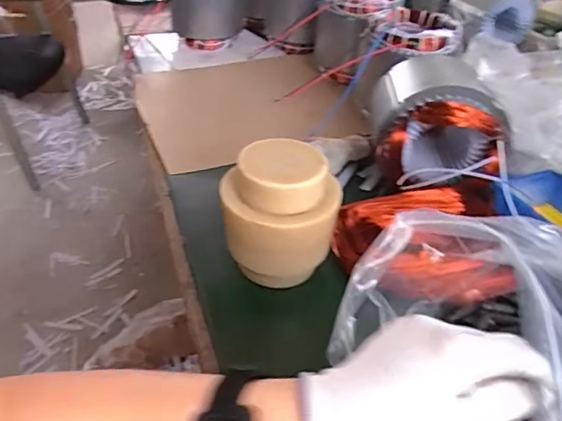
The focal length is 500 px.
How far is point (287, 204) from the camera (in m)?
0.455
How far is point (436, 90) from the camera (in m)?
0.568
